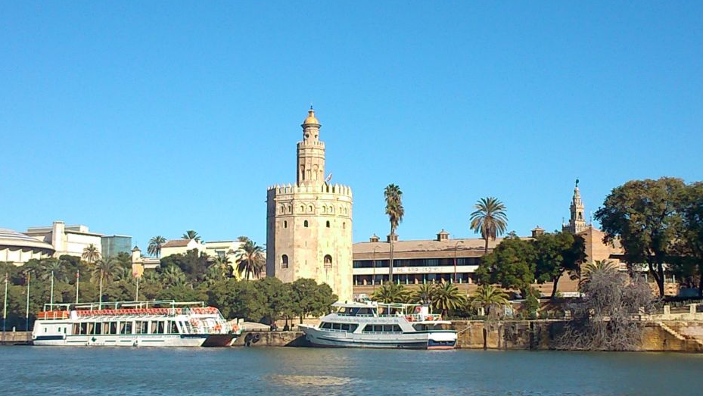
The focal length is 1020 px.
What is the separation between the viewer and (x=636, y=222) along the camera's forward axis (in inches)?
2927

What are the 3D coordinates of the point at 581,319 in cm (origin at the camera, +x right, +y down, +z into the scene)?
(1546, 819, 6833)

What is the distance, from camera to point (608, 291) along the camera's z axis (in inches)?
2607

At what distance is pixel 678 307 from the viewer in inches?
2691

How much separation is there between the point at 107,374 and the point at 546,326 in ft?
104

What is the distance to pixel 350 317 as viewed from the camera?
253ft

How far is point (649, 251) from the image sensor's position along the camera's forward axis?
76339 mm

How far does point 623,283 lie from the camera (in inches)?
2661

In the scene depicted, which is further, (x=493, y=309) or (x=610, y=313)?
(x=493, y=309)

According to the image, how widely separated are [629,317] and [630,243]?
35.1ft

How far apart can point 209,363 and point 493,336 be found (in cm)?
2273

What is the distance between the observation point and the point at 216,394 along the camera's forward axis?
44278 millimetres

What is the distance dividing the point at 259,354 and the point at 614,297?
2424cm

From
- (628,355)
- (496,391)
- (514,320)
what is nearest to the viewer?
(496,391)

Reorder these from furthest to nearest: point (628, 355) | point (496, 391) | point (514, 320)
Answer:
point (514, 320)
point (628, 355)
point (496, 391)

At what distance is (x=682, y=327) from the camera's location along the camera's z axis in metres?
65.2

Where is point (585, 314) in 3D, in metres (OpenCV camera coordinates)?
(15.66, 7.80, 68.08)

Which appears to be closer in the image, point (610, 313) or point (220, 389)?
point (220, 389)

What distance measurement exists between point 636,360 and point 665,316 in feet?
32.3

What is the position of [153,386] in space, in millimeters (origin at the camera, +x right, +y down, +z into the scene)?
(-9369, 8904, 48024)

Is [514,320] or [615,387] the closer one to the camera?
[615,387]

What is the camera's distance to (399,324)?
75.4 m

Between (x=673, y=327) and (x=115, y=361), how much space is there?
35787mm
